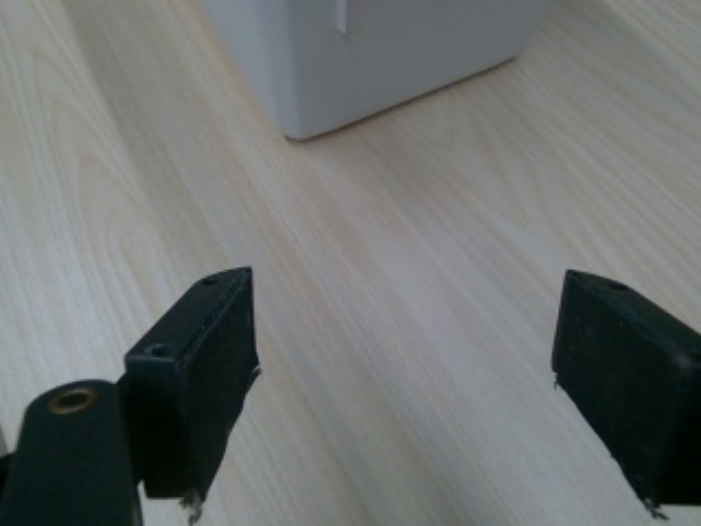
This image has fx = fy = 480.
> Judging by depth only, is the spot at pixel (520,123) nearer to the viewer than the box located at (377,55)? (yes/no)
No
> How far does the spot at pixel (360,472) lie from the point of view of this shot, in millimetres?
About 187 millimetres
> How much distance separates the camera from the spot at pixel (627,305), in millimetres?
About 81 millimetres
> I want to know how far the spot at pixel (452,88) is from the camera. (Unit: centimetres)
About 27.0 centimetres
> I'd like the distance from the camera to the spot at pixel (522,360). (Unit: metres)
About 0.207 metres
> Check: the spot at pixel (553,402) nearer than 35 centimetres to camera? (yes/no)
Yes
